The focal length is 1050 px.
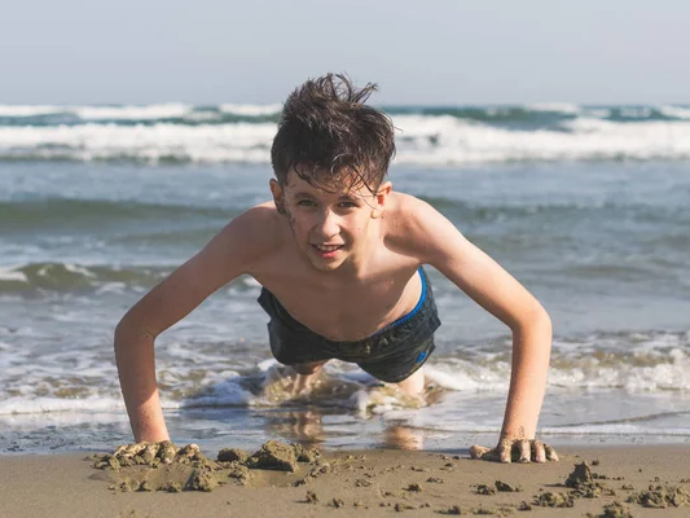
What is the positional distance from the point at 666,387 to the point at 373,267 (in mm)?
1972

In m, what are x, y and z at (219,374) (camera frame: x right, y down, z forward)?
(-0.63, 0.58, 5.23)

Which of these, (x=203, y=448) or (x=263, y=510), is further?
(x=203, y=448)

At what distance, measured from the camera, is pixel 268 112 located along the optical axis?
30.4m

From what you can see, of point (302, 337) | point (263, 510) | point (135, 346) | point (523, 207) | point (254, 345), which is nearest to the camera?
point (263, 510)

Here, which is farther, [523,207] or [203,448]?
[523,207]

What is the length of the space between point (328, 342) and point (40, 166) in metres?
15.0

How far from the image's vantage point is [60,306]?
6.94 metres

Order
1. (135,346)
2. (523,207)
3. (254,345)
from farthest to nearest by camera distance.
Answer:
(523,207)
(254,345)
(135,346)

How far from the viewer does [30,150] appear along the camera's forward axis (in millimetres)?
20644

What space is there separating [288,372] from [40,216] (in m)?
6.99

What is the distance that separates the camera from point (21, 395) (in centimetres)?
470

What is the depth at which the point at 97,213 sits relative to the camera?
11.3 meters

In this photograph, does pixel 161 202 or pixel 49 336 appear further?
pixel 161 202

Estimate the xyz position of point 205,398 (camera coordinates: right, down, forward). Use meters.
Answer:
(-0.65, 0.64, 4.84)

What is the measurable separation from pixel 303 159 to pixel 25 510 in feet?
4.27

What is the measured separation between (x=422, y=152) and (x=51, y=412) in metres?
18.4

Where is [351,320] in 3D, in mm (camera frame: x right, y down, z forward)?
(25, 240, 4078)

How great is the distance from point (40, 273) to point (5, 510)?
200 inches

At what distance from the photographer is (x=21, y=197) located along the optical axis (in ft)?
40.6

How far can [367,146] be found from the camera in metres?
3.26

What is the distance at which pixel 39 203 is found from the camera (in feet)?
38.3

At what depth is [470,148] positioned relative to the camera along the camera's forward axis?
929 inches
